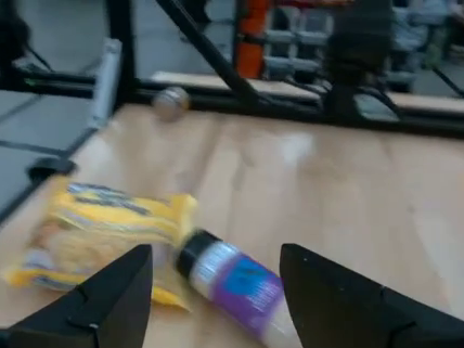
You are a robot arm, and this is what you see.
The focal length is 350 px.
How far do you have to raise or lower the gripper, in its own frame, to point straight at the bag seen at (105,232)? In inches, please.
2.9 inches down.

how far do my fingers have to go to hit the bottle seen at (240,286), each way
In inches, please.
1.2 inches to the right, 3.6 inches down, 4.5 inches forward.

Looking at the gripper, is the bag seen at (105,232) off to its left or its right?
Left.

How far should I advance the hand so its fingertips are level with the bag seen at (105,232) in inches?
Approx. 6.4 inches.

